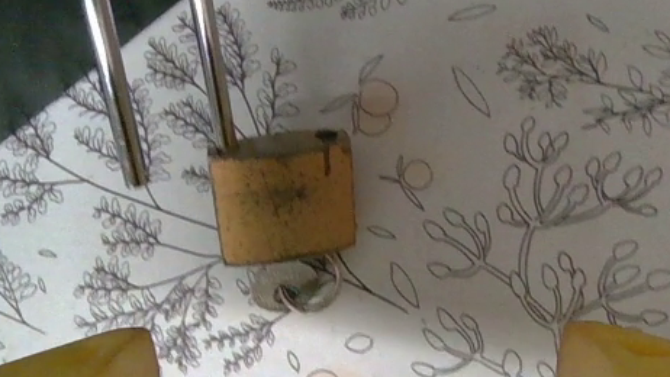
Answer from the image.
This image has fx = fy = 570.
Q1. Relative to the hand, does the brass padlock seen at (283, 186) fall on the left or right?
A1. It's left for the brass padlock seen at (283, 186).

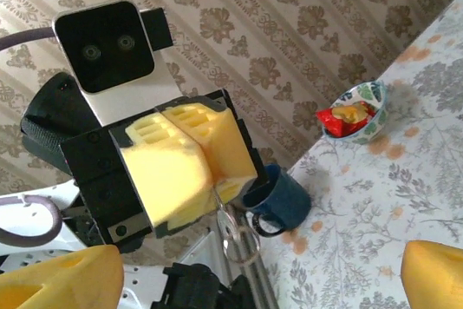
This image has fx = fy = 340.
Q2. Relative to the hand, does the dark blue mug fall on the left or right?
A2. It's right for the dark blue mug.

